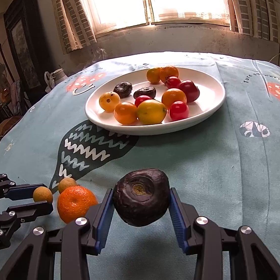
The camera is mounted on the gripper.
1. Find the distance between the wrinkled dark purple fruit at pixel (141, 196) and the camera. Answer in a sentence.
The distance between the lens and the wrinkled dark purple fruit at pixel (141, 196) is 0.104 m.
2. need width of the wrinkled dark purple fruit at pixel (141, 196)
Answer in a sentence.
Measured across, the wrinkled dark purple fruit at pixel (141, 196) comes to 0.042 m.
